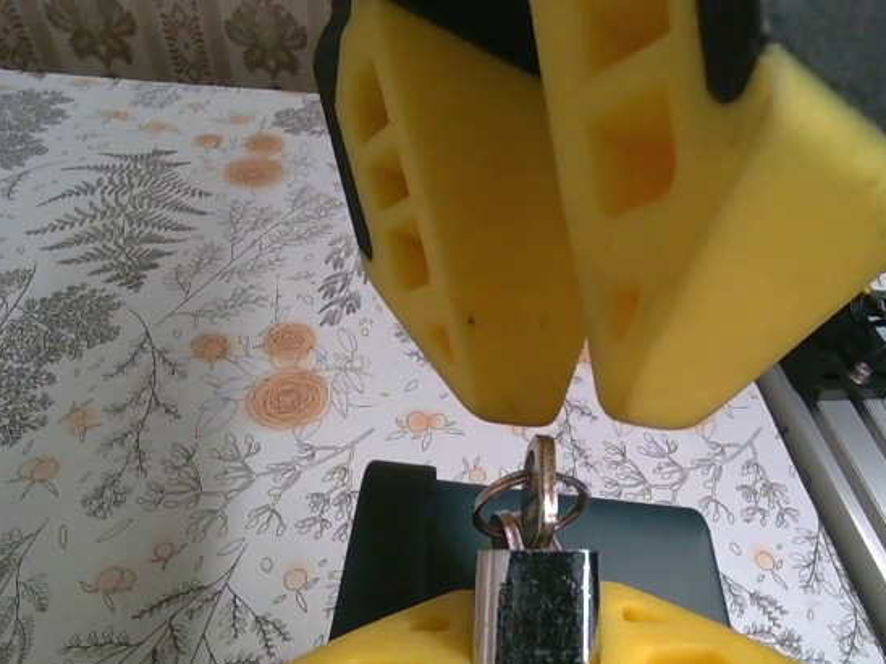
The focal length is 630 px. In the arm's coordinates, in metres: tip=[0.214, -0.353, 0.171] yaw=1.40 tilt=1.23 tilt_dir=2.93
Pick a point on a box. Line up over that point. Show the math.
Box: at (644, 548)
Where the gripper would land: (531, 619)
Offset right in the image ≈ 0.027 m
Offset up in the image ≈ 0.027 m
Image right, in the arm's axes = (cos(yaw), sin(yaw)) = (cos(1.40), sin(1.40)) = (0.170, 0.985)
Image up, in the arm's axes = (-sin(yaw), cos(yaw)) = (-0.985, 0.170)
Move = offset right × image right + offset up × image up = 0.027 × (0.170, 0.985) + 0.027 × (-0.985, 0.170) = (-0.022, 0.031) m
Goal = tip + move = (0.214, -0.353) + (-0.022, 0.031) = (0.192, -0.322) m
Length of the move = √((-0.022)² + 0.031²) = 0.038 m
Lined up to begin with (within 0.02 m)? 0.038 ≥ 0.02, so no
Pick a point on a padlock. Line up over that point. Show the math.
Padlock: at (535, 637)
Where the gripper would land: (531, 619)
Offset right in the image ≈ -0.001 m
Offset up in the image ≈ -0.010 m
Image right, in the arm's axes = (cos(yaw), sin(yaw)) = (cos(1.40), sin(1.40)) = (0.170, 0.985)
Image up, in the arm's axes = (-sin(yaw), cos(yaw)) = (-0.985, 0.170)
Move = offset right × image right + offset up × image up = -0.001 × (0.170, 0.985) + (-0.010) × (-0.985, 0.170) = (0.010, -0.003) m
Goal = tip + move = (0.214, -0.353) + (0.010, -0.003) = (0.224, -0.356) m
Length of the move = √(0.010² + (-0.003)²) = 0.010 m
Lined up to begin with (within 0.02 m)? 0.010 < 0.02, so yes
